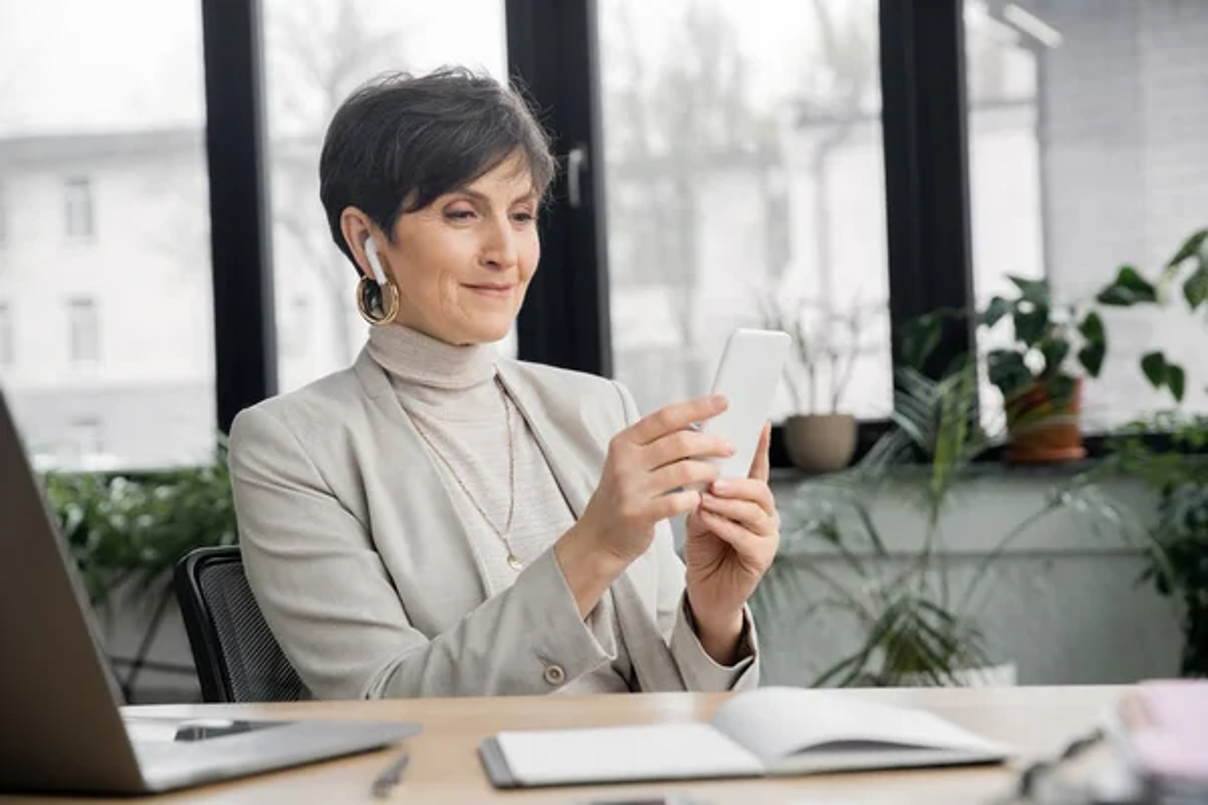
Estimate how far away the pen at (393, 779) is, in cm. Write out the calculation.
Opposite edges: (409, 755), (373, 796)
True span across the view ≈ 3.4 cm
Span in pixels = √((409 − 373)² + (796 − 755)²) = 55 px
Focal length ≈ 1630 px
Depth = focal length × true span ÷ span in pixels = 1630 × 3.4 ÷ 55 = 100.8 cm
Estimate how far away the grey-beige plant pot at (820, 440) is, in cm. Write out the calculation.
Opposite edges: (784, 441), (856, 441)
True span across the view ≈ 15.8 cm
Span in pixels = 856 − 784 = 72 px
Depth = focal length × true span ÷ span in pixels = 1630 × 15.8 ÷ 72 = 357.7 cm
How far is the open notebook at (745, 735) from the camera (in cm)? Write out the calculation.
Opposite edges: (481, 765), (996, 742)
True span across the view ≈ 32.3 cm
Span in pixels = √((996 − 481)² + (765 − 742)²) = 516 px
Depth = focal length × true span ÷ span in pixels = 1630 × 32.3 ÷ 516 = 102.0 cm
